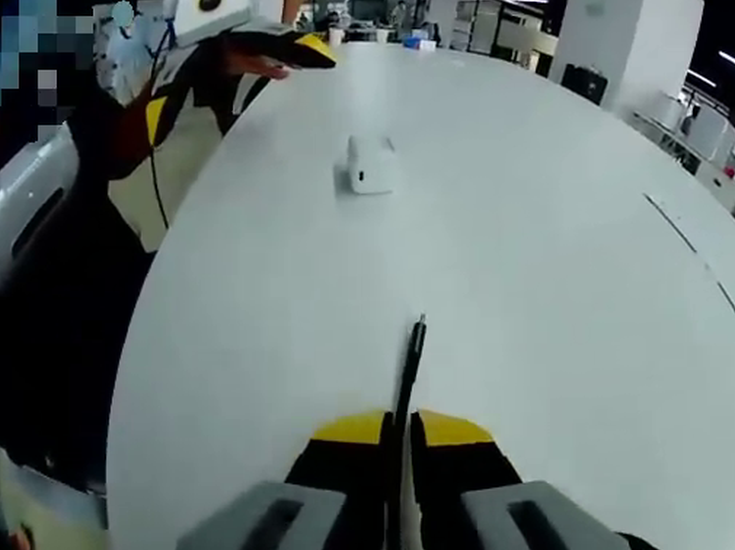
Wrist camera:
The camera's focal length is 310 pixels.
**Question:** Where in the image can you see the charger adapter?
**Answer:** (370, 165)

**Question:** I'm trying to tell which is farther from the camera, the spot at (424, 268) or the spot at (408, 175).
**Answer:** The spot at (408, 175).

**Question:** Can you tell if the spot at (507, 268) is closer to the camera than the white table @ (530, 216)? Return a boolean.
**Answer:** True

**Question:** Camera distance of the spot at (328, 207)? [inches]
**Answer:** 8.9in.

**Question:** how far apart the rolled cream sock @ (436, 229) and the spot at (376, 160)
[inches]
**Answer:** I can't tell, because I don't see any rolled cream sock.

